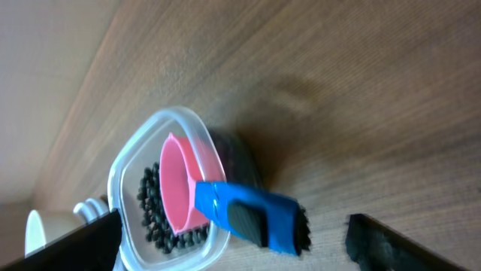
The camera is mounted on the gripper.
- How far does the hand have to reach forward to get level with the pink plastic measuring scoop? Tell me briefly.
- Close to 11.0 cm.
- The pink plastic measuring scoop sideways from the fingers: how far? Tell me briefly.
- 5.3 cm left, roughly.
